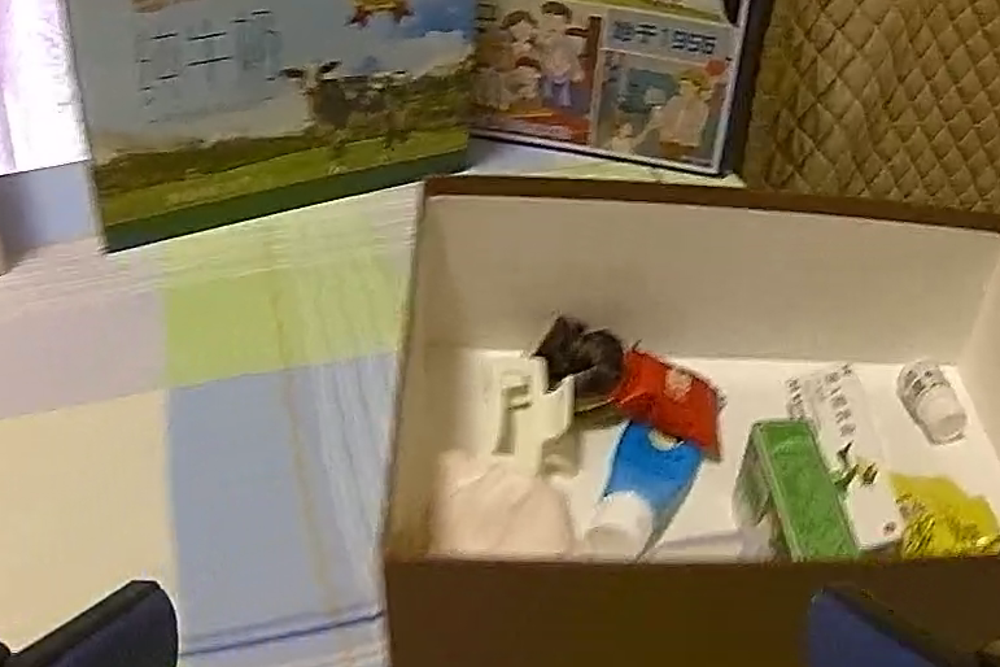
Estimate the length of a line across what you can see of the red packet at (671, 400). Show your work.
Real size ~ 5.6 cm
Endpoints: (621, 378), (717, 421)
Size in pixels = sqrt((717 - 621)**2 + (421 - 378)**2) = 105 px
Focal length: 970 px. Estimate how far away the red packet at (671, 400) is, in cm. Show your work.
Distance from the camera = focal length * real size / size in pixels = 970 * 5.6 / 105 = 51.7 cm
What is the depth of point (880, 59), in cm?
82.5
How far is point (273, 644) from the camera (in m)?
0.410
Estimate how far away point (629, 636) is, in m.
0.335
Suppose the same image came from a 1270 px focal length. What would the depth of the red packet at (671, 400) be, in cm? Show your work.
Distance from the camera = focal length * real size / size in pixels = 1270 * 5.6 / 105 = 67.7 cm
